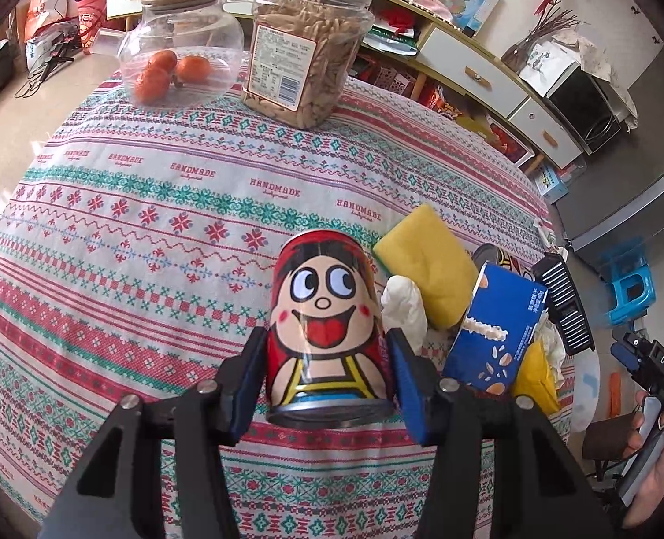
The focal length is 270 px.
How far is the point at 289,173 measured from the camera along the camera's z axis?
0.690ft

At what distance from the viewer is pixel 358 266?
115mm

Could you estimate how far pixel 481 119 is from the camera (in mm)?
944

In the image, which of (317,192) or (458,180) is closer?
(317,192)

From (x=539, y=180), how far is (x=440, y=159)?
1.39 meters

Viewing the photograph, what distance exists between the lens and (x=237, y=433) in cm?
6.4

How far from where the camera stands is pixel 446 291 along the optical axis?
0.19m

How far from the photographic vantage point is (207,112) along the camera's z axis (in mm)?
210

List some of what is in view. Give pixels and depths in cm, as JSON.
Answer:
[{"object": "white wad", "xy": [402, 306], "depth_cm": 16.8}, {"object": "red cartoon-face can", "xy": [325, 324], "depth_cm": 9.3}, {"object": "yellow sponge", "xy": [427, 267], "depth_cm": 18.9}, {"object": "patterned tablecloth", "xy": [162, 236], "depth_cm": 16.0}, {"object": "blue snack box", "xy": [497, 324], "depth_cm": 16.7}]

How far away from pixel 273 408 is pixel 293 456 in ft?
0.27

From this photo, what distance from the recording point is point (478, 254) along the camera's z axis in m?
0.23

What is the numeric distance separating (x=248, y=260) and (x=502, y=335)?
0.616 feet

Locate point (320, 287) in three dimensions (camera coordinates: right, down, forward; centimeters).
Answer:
(-0.4, 0.7, 10.2)

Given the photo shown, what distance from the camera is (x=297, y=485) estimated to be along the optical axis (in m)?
0.13

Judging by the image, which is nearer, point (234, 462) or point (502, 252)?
point (234, 462)

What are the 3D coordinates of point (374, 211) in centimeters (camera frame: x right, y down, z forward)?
(3.6, -4.8, 22.2)

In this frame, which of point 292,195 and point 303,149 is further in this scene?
point 303,149

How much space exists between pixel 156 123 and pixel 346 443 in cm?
30.8
